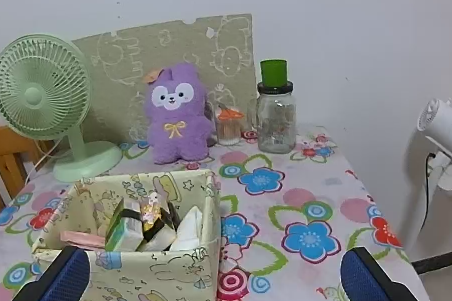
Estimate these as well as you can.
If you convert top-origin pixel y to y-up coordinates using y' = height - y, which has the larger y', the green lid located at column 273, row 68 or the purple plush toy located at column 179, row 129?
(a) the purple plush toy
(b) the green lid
(b)
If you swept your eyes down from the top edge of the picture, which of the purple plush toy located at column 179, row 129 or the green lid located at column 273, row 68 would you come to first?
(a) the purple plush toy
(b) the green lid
(b)
